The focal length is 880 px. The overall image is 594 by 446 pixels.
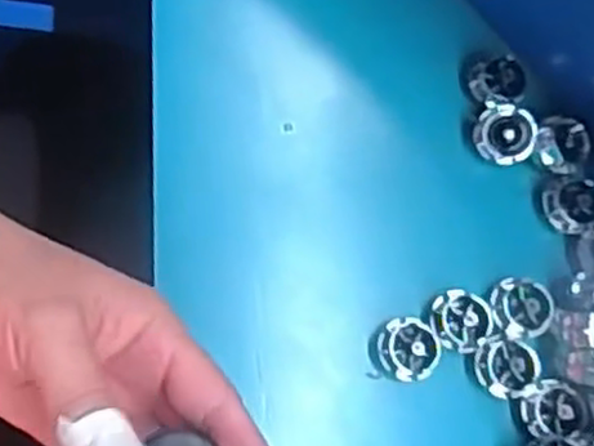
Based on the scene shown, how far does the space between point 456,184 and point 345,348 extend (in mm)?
92

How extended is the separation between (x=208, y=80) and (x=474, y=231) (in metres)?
0.134

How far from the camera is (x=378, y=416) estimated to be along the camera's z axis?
38.1cm

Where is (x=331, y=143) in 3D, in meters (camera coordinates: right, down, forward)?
(0.013, -0.036, 0.408)

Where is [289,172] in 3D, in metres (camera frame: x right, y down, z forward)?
(-0.005, -0.023, 0.399)

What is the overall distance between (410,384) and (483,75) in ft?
0.465

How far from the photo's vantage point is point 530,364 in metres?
0.390

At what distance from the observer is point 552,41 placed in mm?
425

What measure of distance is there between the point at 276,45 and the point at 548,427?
19.8 cm

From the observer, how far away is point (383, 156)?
0.413 metres

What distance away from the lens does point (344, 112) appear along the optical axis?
41.3cm

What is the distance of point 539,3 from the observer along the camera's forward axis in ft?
1.332

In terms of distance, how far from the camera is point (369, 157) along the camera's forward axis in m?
0.411

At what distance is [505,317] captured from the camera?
0.398 m

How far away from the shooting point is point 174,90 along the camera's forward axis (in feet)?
1.286

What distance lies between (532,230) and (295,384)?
0.126m

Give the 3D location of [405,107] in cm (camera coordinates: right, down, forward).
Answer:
(4.7, -5.4, 42.2)
